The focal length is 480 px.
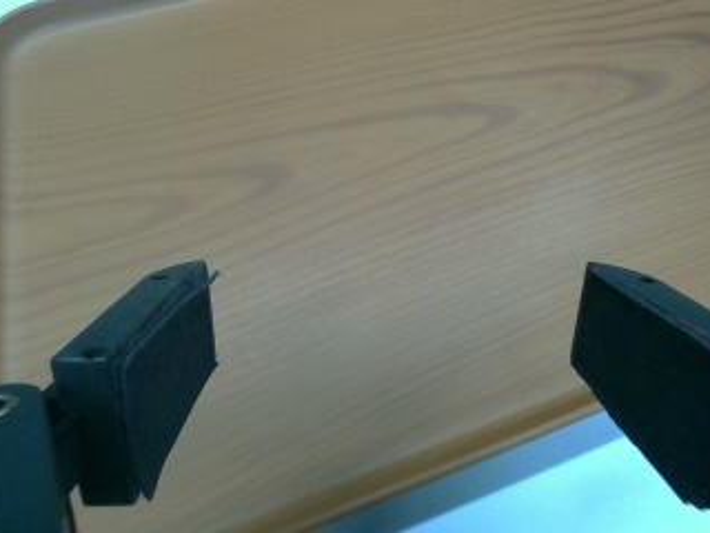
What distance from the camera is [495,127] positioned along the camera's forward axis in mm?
204

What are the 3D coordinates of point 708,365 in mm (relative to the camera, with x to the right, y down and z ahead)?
(50, 14, 68)

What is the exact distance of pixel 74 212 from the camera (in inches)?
7.18

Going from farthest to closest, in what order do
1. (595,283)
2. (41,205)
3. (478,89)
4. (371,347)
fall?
(478,89)
(41,205)
(371,347)
(595,283)

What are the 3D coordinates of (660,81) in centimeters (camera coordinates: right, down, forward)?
(13.8, -8.4, 21.9)

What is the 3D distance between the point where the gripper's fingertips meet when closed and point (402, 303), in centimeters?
5.0

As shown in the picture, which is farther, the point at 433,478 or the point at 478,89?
the point at 478,89

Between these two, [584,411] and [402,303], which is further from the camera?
[402,303]

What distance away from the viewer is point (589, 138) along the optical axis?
20.1 cm

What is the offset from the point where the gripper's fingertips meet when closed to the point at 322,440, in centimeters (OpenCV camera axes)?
(-1.7, 4.3, 2.6)

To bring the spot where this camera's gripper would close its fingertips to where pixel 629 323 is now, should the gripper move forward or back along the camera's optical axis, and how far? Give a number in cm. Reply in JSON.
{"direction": "back", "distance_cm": 2.9}

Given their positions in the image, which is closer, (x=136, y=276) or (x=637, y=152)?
(x=136, y=276)

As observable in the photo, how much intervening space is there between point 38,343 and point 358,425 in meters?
0.108

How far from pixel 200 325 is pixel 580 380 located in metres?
0.117

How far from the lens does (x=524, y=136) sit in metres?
0.201

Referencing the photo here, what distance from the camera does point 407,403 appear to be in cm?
14.6

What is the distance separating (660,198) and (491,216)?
66 mm

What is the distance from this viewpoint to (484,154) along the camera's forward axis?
0.196m

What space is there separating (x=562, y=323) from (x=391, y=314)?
0.056 m

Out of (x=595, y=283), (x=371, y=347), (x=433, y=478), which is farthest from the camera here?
(x=371, y=347)

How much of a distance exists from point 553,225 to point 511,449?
0.084m

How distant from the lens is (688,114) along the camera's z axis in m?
0.208

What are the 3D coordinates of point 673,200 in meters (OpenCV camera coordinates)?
(0.121, -0.025, 0.184)

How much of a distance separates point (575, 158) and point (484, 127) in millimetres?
39

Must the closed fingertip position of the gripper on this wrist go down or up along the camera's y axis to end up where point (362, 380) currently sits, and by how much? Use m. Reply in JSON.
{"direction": "down", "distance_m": 0.028}

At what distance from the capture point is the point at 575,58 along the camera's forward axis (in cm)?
22.7

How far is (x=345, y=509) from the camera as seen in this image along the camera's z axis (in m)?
0.127
